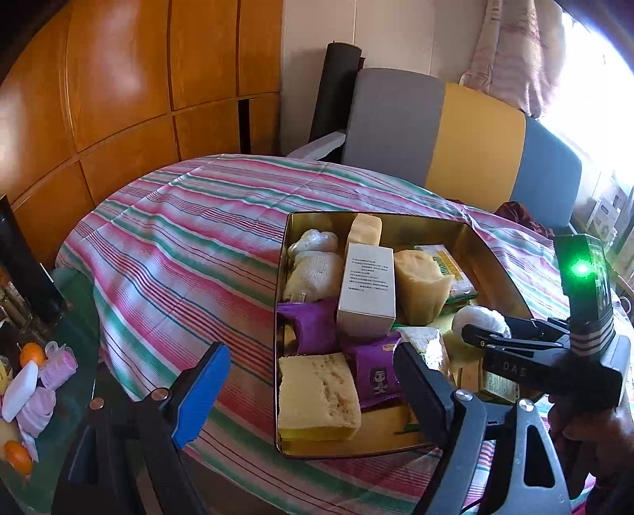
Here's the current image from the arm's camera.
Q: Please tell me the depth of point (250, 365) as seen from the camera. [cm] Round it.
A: ~21 cm
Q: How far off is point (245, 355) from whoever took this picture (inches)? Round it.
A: ~9 in
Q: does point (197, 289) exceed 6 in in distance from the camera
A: yes
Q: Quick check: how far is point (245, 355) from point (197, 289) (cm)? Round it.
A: ~11 cm
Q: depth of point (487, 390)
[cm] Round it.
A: ~15 cm
